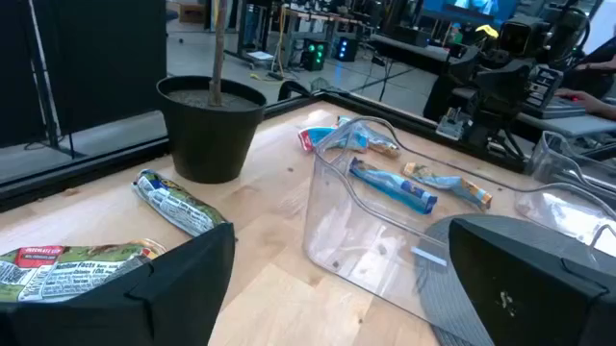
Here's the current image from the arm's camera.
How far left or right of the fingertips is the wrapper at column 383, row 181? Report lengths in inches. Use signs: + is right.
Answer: +3.6
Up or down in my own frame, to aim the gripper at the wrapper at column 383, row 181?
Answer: down
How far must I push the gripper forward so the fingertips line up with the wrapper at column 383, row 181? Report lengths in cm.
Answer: 31.7
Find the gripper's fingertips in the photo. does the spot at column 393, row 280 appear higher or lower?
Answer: lower
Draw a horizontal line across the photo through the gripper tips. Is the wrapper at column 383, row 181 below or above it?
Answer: above
